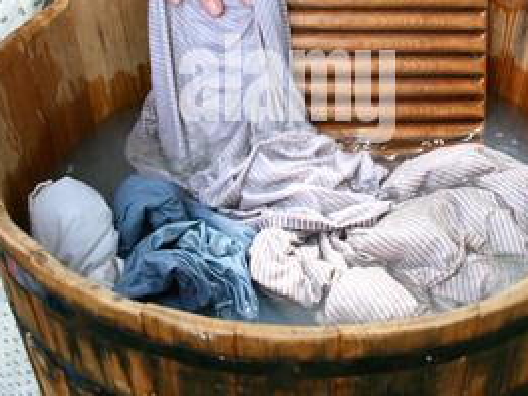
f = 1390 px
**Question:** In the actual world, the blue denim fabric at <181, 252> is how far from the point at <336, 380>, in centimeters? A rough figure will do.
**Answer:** About 26 cm

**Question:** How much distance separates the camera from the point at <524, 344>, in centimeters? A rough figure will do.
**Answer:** About 133 cm

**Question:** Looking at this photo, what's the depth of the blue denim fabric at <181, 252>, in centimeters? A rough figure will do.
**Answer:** About 147 cm

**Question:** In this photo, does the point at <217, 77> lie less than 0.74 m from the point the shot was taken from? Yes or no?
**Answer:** No

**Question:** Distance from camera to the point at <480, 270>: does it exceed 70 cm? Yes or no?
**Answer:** Yes

